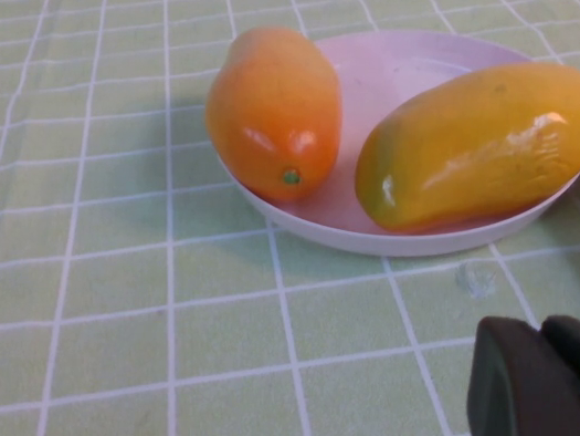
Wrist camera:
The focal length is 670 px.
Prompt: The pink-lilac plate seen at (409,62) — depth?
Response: About 40.7 centimetres.

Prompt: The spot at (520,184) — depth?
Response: About 27.7 centimetres.

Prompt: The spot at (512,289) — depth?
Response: About 27.8 centimetres.

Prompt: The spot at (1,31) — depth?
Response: About 49.9 centimetres.

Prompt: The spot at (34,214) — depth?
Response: About 33.6 centimetres.

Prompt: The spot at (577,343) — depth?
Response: About 9.9 centimetres.

